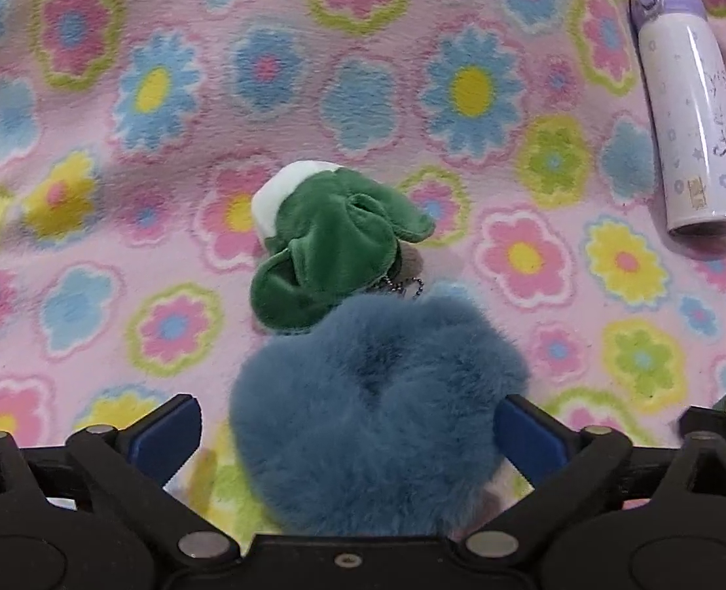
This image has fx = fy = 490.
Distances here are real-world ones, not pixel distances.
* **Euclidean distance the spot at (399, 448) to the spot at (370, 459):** 10 mm
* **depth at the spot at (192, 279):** 252 mm
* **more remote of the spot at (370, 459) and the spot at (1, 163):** the spot at (1, 163)
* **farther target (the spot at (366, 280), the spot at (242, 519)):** the spot at (366, 280)
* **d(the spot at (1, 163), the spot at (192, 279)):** 169 mm
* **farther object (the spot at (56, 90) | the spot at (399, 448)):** the spot at (56, 90)
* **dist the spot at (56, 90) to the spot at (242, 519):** 274 mm
